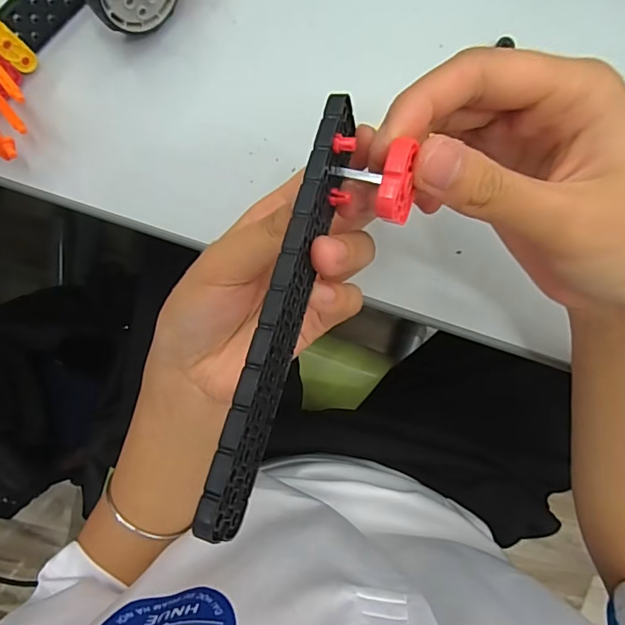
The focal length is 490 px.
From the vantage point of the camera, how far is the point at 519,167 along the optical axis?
204mm

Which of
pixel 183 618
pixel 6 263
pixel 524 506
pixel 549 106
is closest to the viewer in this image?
pixel 549 106

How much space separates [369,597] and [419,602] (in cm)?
2.6

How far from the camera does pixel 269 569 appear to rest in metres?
0.257

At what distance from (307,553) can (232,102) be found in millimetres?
260

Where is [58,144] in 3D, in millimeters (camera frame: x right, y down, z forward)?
(-149, -97, 276)

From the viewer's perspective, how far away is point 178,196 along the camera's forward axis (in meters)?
0.278

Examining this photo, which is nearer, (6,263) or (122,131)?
(122,131)

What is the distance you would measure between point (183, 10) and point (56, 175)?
4.55 inches

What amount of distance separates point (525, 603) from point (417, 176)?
27.6 cm

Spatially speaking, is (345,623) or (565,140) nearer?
(565,140)

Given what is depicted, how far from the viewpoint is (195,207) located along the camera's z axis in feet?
0.909

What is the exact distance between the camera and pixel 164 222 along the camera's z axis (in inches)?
10.94

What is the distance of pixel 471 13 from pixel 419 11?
0.092ft

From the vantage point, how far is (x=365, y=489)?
38.2cm

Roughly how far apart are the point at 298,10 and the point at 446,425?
0.361 metres

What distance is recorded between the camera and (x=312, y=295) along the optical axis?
0.174 m

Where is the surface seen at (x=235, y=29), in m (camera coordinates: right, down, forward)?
(-0.043, -0.154, 0.271)

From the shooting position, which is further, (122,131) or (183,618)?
(122,131)

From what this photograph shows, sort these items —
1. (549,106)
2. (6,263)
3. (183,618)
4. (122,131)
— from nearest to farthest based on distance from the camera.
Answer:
(549,106) < (183,618) < (122,131) < (6,263)

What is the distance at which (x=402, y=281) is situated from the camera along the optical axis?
0.288 m

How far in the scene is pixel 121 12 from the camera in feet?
0.801

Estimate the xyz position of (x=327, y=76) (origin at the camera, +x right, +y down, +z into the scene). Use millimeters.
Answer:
(7, -128, 272)
